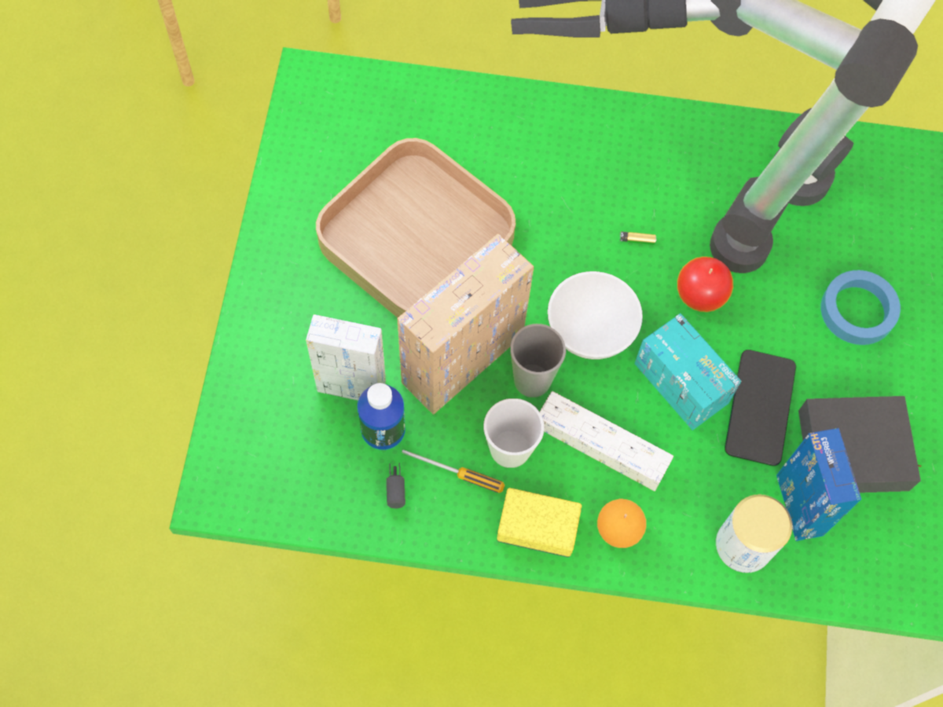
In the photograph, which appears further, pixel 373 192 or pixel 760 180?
pixel 373 192

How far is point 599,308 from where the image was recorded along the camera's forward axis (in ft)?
5.99

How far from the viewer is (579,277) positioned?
1.80 m

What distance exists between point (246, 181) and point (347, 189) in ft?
3.62

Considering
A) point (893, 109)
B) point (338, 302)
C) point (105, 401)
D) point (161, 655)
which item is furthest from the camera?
point (893, 109)

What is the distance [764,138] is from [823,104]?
455 millimetres

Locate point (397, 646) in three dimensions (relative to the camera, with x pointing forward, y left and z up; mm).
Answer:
(2494, 143, -564)

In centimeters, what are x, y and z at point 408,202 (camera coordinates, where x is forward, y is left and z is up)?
(188.9, 9.2, 22.1)

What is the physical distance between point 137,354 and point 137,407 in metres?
0.12

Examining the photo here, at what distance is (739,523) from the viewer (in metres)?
1.60

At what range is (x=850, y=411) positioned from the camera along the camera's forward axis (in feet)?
5.68

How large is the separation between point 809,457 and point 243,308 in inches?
31.25

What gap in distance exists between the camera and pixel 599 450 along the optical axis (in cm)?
170.9

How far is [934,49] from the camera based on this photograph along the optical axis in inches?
121.58

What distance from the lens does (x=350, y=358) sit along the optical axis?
1635mm

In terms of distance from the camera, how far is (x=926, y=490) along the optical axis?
5.701 ft

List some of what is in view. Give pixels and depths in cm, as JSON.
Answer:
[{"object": "cup", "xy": [536, 357], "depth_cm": 177.2}]

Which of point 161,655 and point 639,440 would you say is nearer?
point 639,440
